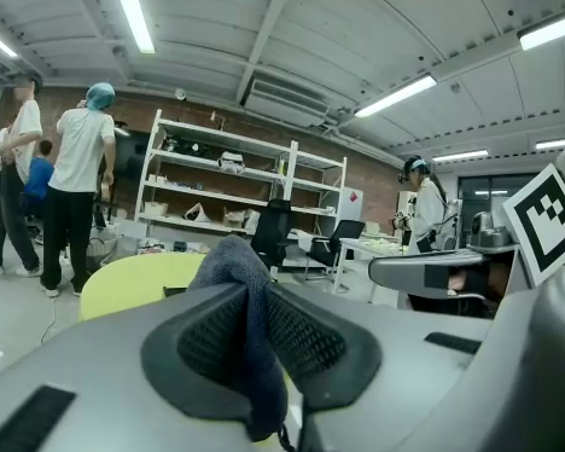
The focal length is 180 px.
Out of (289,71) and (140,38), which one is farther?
(289,71)

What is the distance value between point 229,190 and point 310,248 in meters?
1.684

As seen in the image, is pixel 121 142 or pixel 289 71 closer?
pixel 121 142

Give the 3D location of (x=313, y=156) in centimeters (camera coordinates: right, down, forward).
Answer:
(53.5, -113.9, 289.8)

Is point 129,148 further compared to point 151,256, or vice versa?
point 129,148

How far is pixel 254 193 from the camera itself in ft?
10.637

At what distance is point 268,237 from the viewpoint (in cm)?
237.7

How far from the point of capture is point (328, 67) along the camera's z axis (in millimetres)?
1980

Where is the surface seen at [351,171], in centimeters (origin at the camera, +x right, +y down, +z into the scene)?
(168.2, -126.1, 415.6)

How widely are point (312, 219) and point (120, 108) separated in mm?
4261

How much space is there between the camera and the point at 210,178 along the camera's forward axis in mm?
2878

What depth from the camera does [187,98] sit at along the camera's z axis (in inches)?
95.03

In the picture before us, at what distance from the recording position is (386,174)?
15.374 ft

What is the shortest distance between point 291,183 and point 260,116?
145.4cm

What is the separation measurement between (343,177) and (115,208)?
401.1 centimetres

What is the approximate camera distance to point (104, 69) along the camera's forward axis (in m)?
1.566

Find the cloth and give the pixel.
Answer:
(254, 340)

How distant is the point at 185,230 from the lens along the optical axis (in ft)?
9.236
